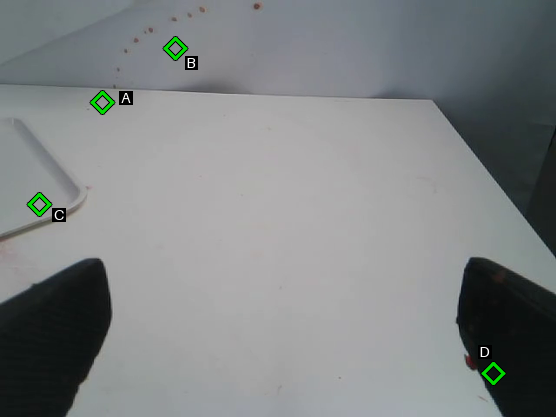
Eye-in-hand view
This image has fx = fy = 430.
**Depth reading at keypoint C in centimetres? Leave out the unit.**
43.2

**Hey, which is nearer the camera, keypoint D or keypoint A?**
keypoint D

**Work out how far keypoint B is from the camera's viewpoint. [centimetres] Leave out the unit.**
67.4

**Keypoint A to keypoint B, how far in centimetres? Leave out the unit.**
13.9

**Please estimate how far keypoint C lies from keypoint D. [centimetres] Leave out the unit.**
43.9

